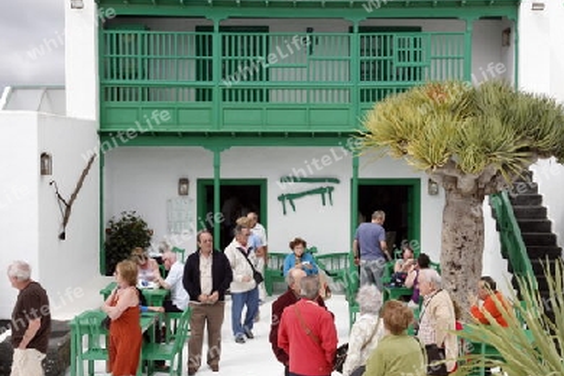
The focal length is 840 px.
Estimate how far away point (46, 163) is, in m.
11.50
